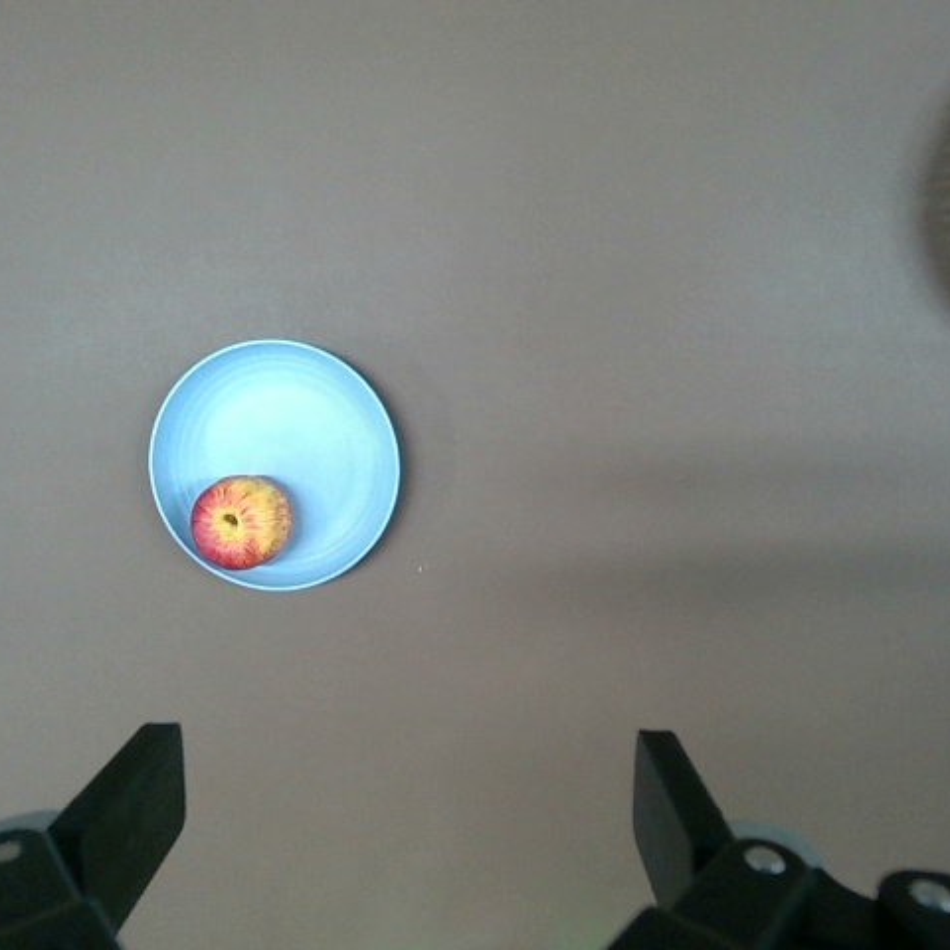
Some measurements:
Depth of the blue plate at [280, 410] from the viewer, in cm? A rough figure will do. Estimated at 62cm.
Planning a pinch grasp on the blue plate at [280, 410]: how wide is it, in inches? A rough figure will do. About 8in across.
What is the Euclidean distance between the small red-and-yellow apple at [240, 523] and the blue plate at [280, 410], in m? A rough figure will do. It's about 0.10m.
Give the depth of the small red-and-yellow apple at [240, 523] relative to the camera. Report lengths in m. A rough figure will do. It's 0.58m away.
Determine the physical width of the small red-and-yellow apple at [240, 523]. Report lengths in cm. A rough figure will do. That'd be about 8cm.
